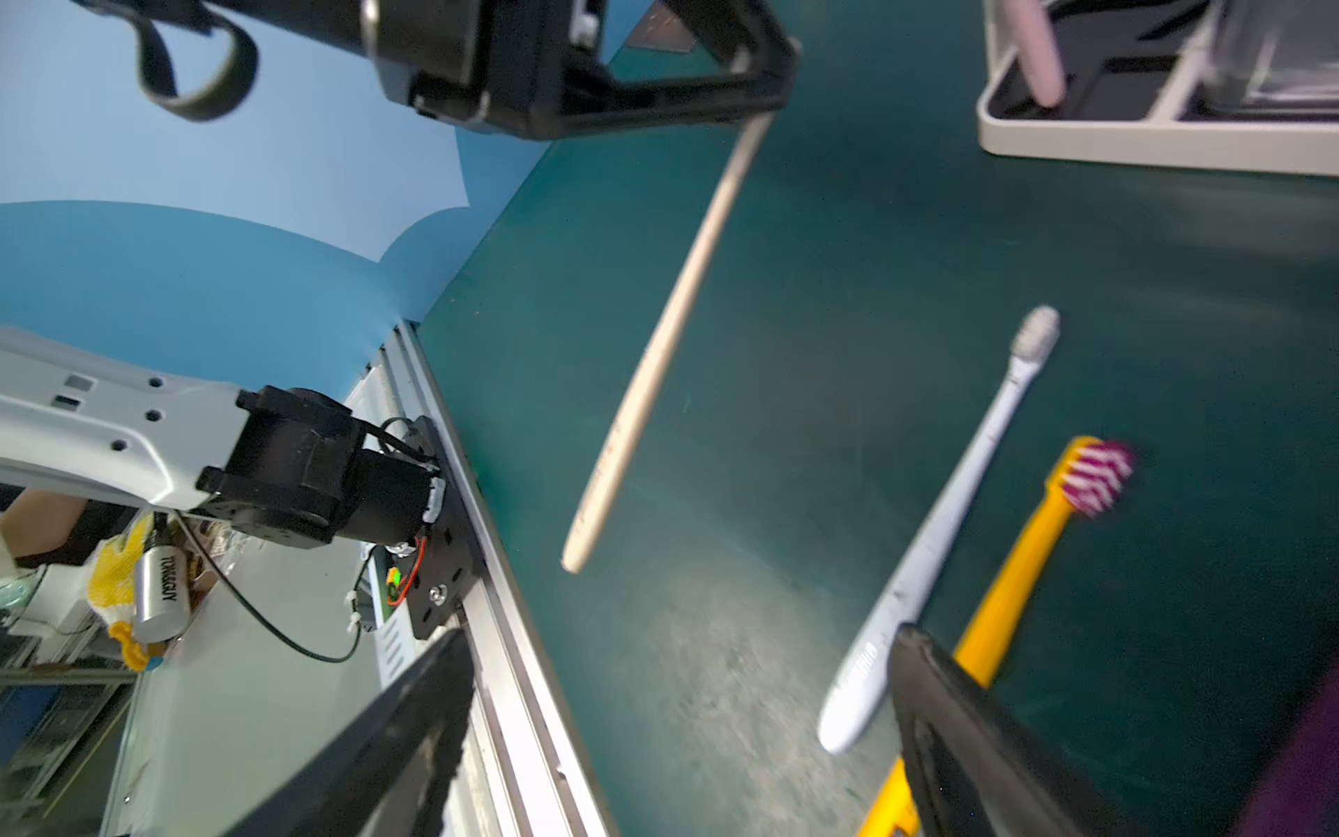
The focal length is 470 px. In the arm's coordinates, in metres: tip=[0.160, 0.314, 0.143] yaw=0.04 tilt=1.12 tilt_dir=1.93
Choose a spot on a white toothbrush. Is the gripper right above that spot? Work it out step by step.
White toothbrush: at (939, 536)
Going straight down, the gripper lands at: (844, 682)
Error right in the picture ≈ 0.046 m
Error up in the picture ≈ 0.047 m
Picture right, in the arm's axes = (cos(yaw), sin(yaw)) = (cos(0.04), sin(0.04)) = (0.999, 0.040)
Picture up, in the arm's axes = (-sin(yaw), cos(yaw)) = (-0.040, 0.999)
Move = error right · picture right + error up · picture up = 0.046 · (0.999, 0.040) + 0.047 · (-0.040, 0.999) = (0.044, 0.049) m
New position = tip + move = (0.160, 0.314) + (0.044, 0.049) = (0.204, 0.363) m
Distance to move = √(0.044² + 0.049²) = 0.066 m
Lined up (within 0.02 m)? 0.066 ≥ 0.02, so no
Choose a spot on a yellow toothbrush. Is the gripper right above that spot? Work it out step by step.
Yellow toothbrush: at (1029, 572)
Going straight down, the gripper lands at: (844, 682)
Error right in the picture ≈ 0.071 m
Error up in the picture ≈ 0.032 m
Picture right, in the arm's axes = (cos(yaw), sin(yaw)) = (cos(0.04), sin(0.04)) = (0.999, 0.040)
Picture up, in the arm's axes = (-sin(yaw), cos(yaw)) = (-0.040, 0.999)
Move = error right · picture right + error up · picture up = 0.071 · (0.999, 0.040) + 0.032 · (-0.040, 0.999) = (0.070, 0.035) m
New position = tip + move = (0.160, 0.314) + (0.070, 0.035) = (0.230, 0.349) m
Distance to move = √(0.070² + 0.035²) = 0.078 m
Lined up (within 0.02 m)? 0.078 ≥ 0.02, so no
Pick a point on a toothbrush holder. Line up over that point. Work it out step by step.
Toothbrush holder: at (1086, 145)
Going straight down, the gripper lands at: (844, 682)
Error right in the picture ≈ 0.147 m
Error up in the picture ≈ 0.196 m
Picture right, in the arm's axes = (cos(yaw), sin(yaw)) = (cos(0.04), sin(0.04)) = (0.999, 0.040)
Picture up, in the arm's axes = (-sin(yaw), cos(yaw)) = (-0.040, 0.999)
Move = error right · picture right + error up · picture up = 0.147 · (0.999, 0.040) + 0.196 · (-0.040, 0.999) = (0.139, 0.202) m
New position = tip + move = (0.160, 0.314) + (0.139, 0.202) = (0.299, 0.516) m
Distance to move = √(0.139² + 0.202²) = 0.245 m
Lined up already (within 0.02 m)? 0.245 ≥ 0.02, so no
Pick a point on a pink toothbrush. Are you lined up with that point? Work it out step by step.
Pink toothbrush: at (1036, 51)
Going straight down, the gripper lands at: (844, 682)
Error right in the picture ≈ 0.136 m
Error up in the picture ≈ 0.220 m
Picture right, in the arm's axes = (cos(yaw), sin(yaw)) = (cos(0.04), sin(0.04)) = (0.999, 0.040)
Picture up, in the arm's axes = (-sin(yaw), cos(yaw)) = (-0.040, 0.999)
Move = error right · picture right + error up · picture up = 0.136 · (0.999, 0.040) + 0.220 · (-0.040, 0.999) = (0.127, 0.225) m
New position = tip + move = (0.160, 0.314) + (0.127, 0.225) = (0.287, 0.539) m
Distance to move = √(0.127² + 0.225²) = 0.258 m
Lined up (within 0.02 m)? 0.258 ≥ 0.02, so no
